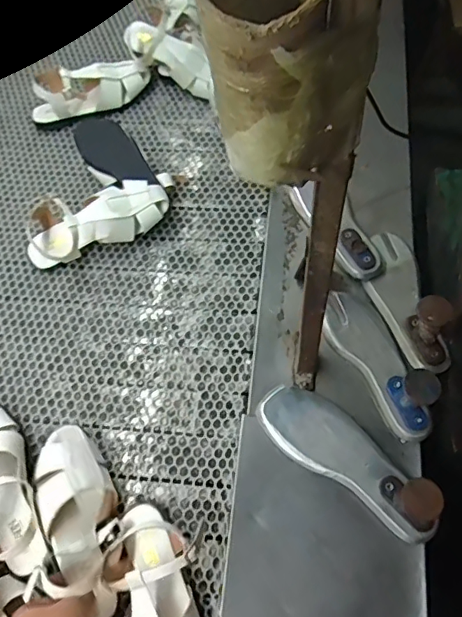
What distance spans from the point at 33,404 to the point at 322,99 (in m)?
0.657

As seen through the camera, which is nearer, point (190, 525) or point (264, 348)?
point (190, 525)

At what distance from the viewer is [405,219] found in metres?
0.887

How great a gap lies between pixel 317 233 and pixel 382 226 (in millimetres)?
441

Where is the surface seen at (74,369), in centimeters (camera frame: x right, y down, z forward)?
(-24.5, 9.6, 83.0)

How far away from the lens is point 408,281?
80.5cm

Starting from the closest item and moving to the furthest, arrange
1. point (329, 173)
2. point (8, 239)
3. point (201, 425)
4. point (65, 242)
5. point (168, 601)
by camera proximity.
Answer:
point (329, 173) → point (168, 601) → point (201, 425) → point (65, 242) → point (8, 239)

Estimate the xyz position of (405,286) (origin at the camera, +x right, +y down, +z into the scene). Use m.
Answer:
(0.270, -0.033, 0.800)

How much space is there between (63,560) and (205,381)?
11.64 inches

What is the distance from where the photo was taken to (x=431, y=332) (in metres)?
0.696

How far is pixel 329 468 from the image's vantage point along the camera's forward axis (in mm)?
688

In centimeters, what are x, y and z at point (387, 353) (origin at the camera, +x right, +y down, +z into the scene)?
(22.6, 6.5, 75.0)

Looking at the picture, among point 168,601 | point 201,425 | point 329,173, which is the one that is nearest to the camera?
point 329,173

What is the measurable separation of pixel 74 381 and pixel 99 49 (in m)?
0.812

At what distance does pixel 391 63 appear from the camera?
106.6 centimetres

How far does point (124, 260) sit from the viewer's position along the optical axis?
2.999ft

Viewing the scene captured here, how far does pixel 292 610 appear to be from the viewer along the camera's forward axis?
629 mm

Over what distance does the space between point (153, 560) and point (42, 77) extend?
89.5 centimetres

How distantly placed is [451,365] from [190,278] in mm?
429

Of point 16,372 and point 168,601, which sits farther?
point 16,372

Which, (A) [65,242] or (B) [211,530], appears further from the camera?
(A) [65,242]

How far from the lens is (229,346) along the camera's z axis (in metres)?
0.812

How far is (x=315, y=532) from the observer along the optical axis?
667 mm
